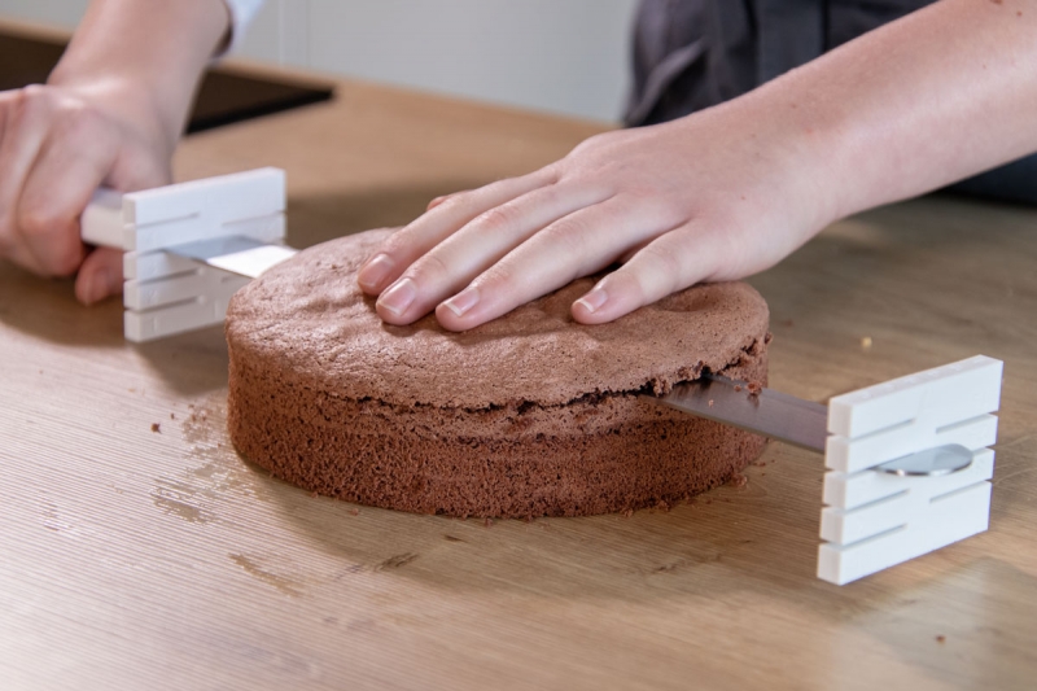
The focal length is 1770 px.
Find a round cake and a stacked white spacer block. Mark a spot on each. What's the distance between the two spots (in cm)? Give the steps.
Round cake: pixel (484, 394), depth ≈ 63.2 cm
Stacked white spacer block: pixel (909, 501), depth ≈ 60.2 cm
Gap in the image plane ≈ 15.0 cm
Depth gap = 63.2 − 60.2 = 3.0 cm
Straight-line distance = √(gap in the image plane² + depth gap²) = √(15.0² + 3.0²) = 15.3 cm
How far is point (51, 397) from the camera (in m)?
0.744
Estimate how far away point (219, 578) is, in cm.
60.9
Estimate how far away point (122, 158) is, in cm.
86.8
